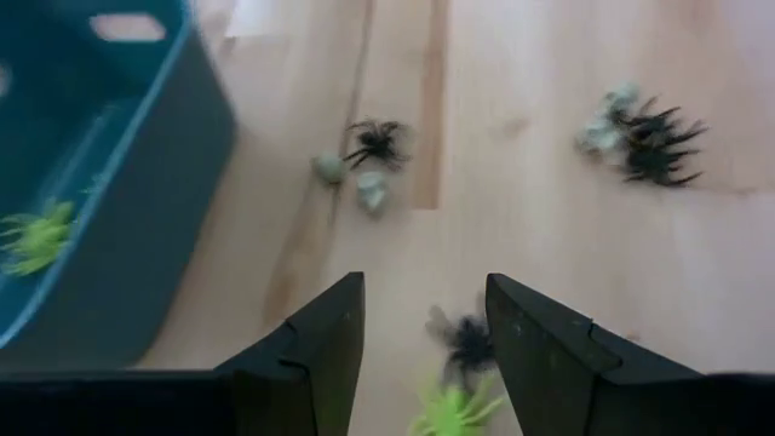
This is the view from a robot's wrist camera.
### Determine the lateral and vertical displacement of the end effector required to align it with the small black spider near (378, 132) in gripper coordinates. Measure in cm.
1.6 cm left, then 3.2 cm up

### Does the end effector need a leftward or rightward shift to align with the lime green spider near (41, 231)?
left

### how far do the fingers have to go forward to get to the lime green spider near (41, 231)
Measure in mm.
approx. 62 mm

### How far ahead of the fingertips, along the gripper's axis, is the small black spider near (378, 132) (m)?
approx. 0.090 m

